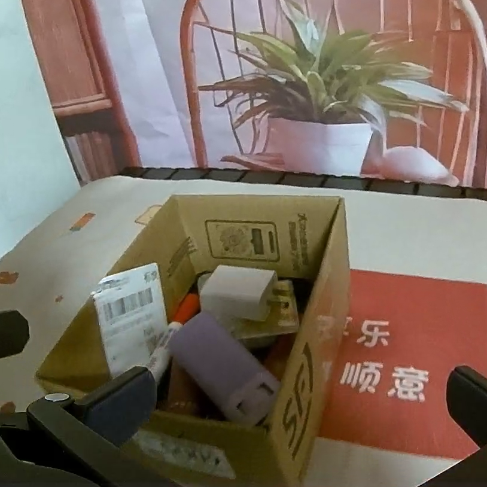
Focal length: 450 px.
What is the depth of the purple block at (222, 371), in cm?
30.2
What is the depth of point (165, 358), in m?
0.315
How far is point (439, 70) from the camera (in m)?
0.461
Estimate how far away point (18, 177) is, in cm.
112.2
